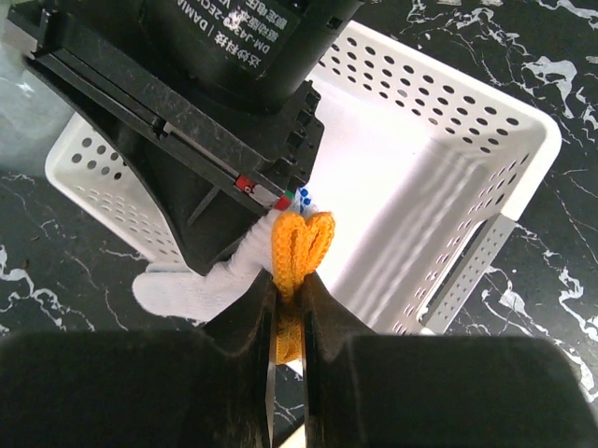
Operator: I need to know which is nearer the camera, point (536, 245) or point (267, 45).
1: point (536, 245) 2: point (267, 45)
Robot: 2
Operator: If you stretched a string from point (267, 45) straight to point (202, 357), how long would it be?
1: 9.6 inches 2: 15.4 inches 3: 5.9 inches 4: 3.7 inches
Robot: 4
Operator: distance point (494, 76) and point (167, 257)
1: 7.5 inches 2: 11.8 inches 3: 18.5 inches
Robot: 2
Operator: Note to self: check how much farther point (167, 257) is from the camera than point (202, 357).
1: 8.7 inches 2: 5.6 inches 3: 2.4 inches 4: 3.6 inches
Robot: 1
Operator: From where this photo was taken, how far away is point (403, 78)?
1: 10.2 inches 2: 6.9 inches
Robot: 1
